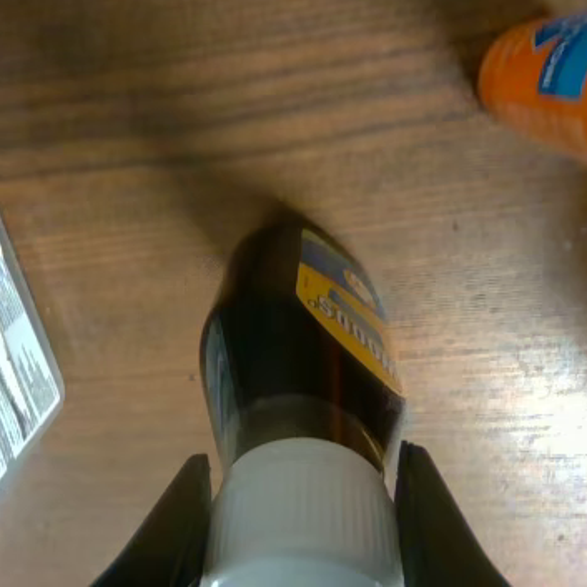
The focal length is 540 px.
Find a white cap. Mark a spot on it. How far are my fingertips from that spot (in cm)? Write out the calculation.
Where the fingertips would meet: at (270, 484), depth ≈ 9.5 cm
White cap: at (303, 527), depth ≈ 6.8 cm
Ahead = object depth - fingertip depth = 6.8 - 9.5 = -2.7 cm
Right of the fingertips ≈ 0.4 cm
Down from the fingertips ≈ -0.4 cm
Straight-line distance = √(ahead² + right² + down²) = √((-2.7)² + 0.4² + (-0.4)²) = 2.8 cm
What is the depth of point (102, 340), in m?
0.19
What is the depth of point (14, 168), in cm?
17.0
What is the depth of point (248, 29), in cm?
14.6
